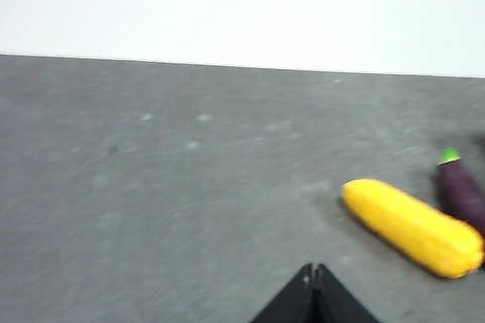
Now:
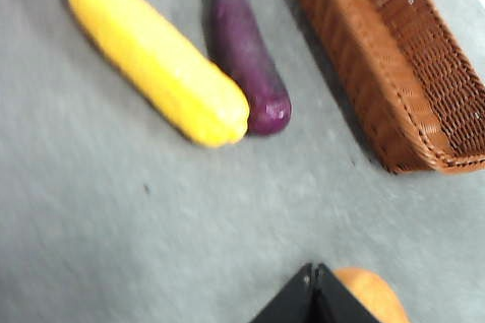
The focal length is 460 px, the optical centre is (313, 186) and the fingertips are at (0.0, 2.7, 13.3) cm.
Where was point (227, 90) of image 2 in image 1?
[459, 228]
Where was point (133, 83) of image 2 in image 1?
[389, 240]
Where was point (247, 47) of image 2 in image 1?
[473, 200]
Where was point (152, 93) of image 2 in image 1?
[401, 243]
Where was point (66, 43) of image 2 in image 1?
[344, 224]
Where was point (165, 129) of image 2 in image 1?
[417, 271]
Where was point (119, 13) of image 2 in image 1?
[374, 194]
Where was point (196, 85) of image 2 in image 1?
[434, 227]
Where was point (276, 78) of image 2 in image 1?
out of view
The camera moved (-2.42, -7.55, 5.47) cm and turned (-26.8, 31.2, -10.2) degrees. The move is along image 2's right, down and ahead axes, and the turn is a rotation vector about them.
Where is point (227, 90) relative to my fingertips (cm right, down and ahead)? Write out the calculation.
In image 1: (459, 228)
Lens distortion: small
Without the rotation = (459, 228) rotated by (26.8, -31.2, 10.2) degrees = (210, 4)
Parallax in y = 4 - 90 = -86 px
Pixels from centre = 4 - 186 = -182 px
Depth = (focal length * move down - pixels from centre * move ahead) / parallax = (460 * (-7.55) - (-182) * 5.47) / (-86) = (-3473 - (-995.54)) / (-86) = -2477.46 / (-86) = 28.8 cm
Right of the camera = (x - centre x) * depth / focal length = (227 - 313) * 28.8 / 460 = -5.4 cm
Down from the camera = (y - centre y) * depth / focal length = (90 - 186) * 28.8 / 460 = -6.0 cm
From the fingertips = (right, down, depth) - fingertips = (-5.4, -6.0, 28.8) - (0.0, 2.7, 13.3) = (-5.4, -8.7, 15.5) cm
Between the fingers? no
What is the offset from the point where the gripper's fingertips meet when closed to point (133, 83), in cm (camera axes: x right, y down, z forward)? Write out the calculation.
In image 1: (389, 240)
Lens distortion: small
Without the rotation = (389, 240) rotated by (26.8, -31.2, 10.2) degrees = (131, -2)
Parallax in y = -2 - 83 = -85 px
Pixels from centre = -2 - 186 = -188 px
Depth = (focal length * move down - pixels from centre * move ahead) / parallax = (460 * (-7.55) - (-188) * 5.47) / (-85) = (-3473 - (-1028.36)) / (-85) = -2444.64 / (-85) = 28.8 cm
Right of the camera = (x - centre x) * depth / focal length = (133 - 313) * 28.8 / 460 = -11.3 cm
Down from the camera = (y - centre y) * depth / focal length = (83 - 186) * 28.8 / 460 = -6.4 cm
From the fingertips = (right, down, depth) - fingertips = (-11.3, -6.4, 28.8) - (0.0, 2.7, 13.3) = (-11.3, -9.1, 15.5) cm
Between the fingers? no
